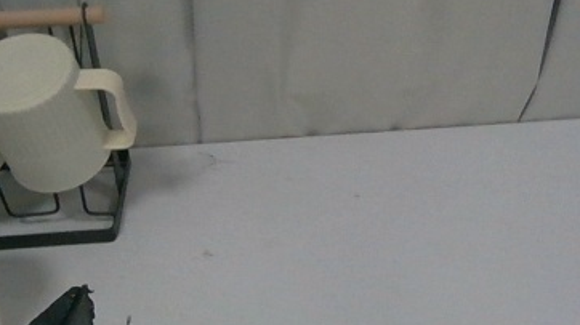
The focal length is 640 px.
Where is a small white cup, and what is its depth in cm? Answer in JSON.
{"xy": [34, 100], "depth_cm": 42.5}
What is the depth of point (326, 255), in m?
0.511
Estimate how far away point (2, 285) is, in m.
0.482
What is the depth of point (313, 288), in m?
0.479
